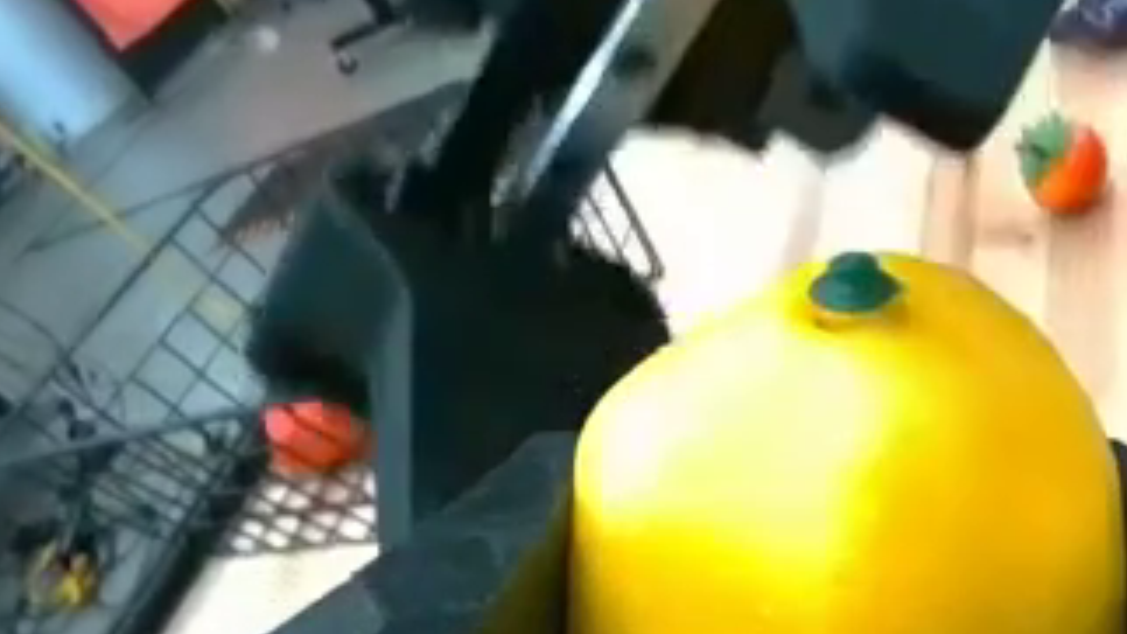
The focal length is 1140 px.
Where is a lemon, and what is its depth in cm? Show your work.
Pixel: (848, 593)
Edges: (572, 581), (1121, 581)
Span in pixels = 1121 - 572 = 549 px
Real span: about 4.2 cm
Distance from the camera = focal length * real span / span in pixels = 1140 * 4.2 / 549 = 8.7 cm
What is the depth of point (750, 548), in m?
0.082
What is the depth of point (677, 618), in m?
0.083
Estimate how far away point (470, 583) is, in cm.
7.5
